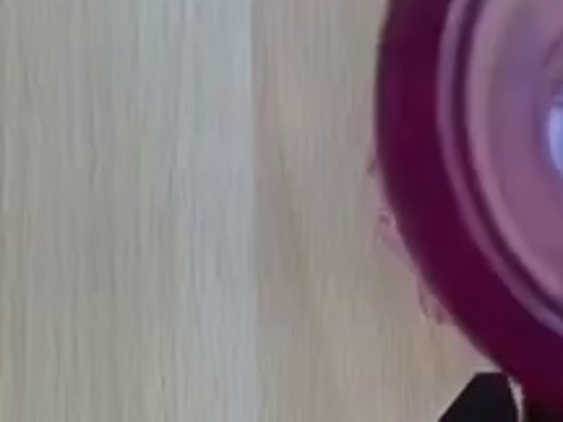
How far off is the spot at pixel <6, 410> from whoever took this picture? 17.7 cm.
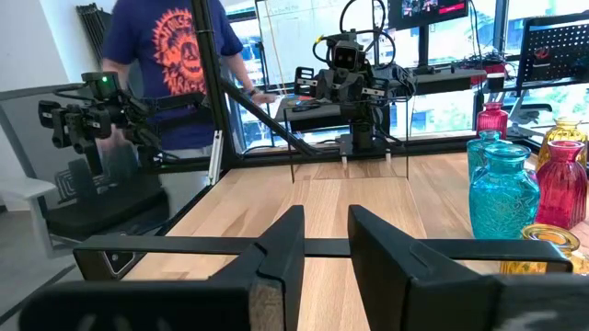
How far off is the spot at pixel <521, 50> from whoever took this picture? 184.2 cm.
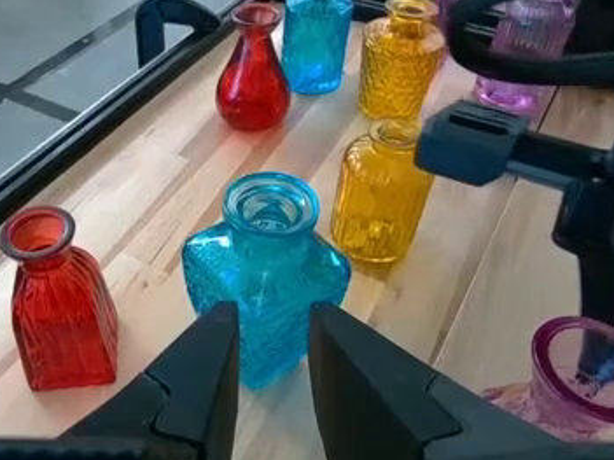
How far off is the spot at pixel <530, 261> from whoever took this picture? 37.5 cm.
